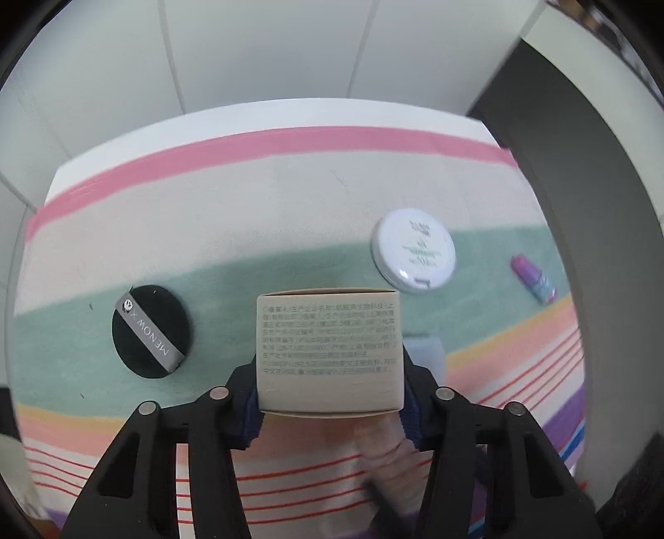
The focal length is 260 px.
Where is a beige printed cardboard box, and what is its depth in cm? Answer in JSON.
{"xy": [330, 353], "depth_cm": 8.3}
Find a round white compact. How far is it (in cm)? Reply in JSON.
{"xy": [413, 251], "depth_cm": 14.9}
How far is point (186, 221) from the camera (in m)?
0.147
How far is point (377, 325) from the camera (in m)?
0.085
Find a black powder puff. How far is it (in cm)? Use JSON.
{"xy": [152, 332], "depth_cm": 11.1}
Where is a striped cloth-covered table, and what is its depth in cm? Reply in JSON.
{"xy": [249, 216], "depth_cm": 15.5}
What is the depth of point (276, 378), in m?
0.082
